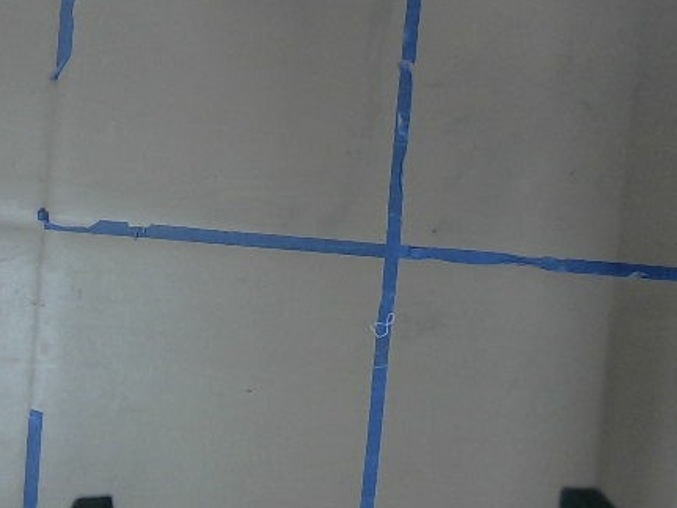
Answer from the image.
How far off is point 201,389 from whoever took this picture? 20.7 in
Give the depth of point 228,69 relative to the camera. 20.2 in
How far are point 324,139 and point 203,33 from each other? 4.5 in
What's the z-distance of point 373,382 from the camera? 21.1 in
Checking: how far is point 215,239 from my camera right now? 20.5 in
